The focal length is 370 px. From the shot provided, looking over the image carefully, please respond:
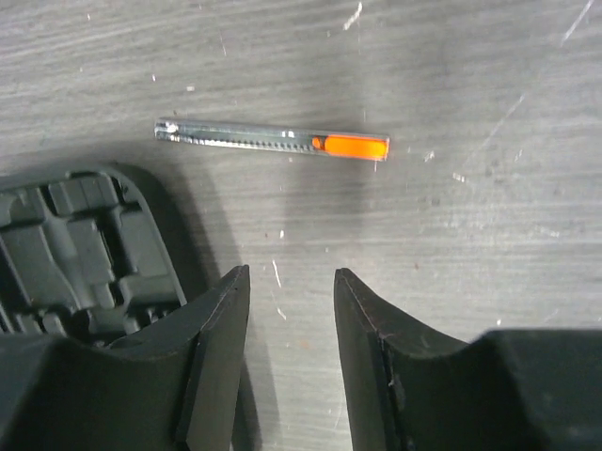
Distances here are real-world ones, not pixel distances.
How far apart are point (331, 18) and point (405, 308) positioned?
0.497ft

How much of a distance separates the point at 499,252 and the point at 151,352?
6.88 inches

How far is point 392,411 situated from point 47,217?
0.24 metres

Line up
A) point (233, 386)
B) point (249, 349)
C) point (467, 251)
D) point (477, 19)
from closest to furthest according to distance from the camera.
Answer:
point (233, 386), point (477, 19), point (467, 251), point (249, 349)

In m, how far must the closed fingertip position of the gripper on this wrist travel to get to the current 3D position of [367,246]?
0.06

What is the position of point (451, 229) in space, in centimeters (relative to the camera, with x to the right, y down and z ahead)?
(7.8, 0.0, 18.5)

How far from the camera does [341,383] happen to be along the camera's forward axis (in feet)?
0.75

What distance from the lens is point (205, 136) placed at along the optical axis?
199 millimetres

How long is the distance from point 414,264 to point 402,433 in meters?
0.14

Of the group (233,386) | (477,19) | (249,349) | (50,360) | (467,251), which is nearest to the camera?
(50,360)

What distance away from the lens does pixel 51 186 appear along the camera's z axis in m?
0.22

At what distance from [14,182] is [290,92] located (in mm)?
162

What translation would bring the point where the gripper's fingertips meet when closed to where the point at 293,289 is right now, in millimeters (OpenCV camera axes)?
(0, 17, 67)

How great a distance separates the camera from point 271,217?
8.07 inches

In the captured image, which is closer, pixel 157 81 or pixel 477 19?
pixel 477 19

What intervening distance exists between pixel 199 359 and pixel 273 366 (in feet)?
0.58

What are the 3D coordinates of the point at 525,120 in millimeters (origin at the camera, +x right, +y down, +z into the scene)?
(102, -49, 163)

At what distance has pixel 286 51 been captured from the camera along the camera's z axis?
176mm

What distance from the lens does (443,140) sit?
17.3cm

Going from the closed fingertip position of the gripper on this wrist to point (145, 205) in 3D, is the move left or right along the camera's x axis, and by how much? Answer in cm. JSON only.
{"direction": "left", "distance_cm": 7.2}

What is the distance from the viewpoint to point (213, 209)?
8.34 inches

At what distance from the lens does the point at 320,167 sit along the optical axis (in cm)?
19.0

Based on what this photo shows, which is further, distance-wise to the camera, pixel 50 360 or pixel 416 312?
pixel 416 312

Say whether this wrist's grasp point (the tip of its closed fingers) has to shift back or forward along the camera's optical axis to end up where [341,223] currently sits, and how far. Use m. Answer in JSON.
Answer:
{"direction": "forward", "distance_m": 0.047}

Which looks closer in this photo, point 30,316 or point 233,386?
point 233,386

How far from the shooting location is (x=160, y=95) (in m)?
0.20

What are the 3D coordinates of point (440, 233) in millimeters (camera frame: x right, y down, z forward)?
(73, 2, 187)
